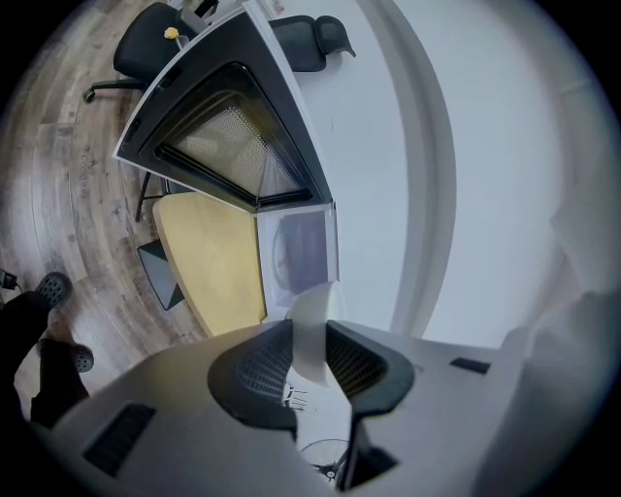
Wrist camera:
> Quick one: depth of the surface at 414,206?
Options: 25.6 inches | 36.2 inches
25.6 inches
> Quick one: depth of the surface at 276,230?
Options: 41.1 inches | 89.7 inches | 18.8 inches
18.8 inches
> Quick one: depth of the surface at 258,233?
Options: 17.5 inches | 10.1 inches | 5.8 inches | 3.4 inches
17.5 inches
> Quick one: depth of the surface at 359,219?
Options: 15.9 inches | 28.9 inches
28.9 inches
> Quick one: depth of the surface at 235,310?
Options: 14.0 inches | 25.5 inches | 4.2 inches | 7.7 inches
14.0 inches
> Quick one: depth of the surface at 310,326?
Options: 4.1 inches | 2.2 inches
4.1 inches
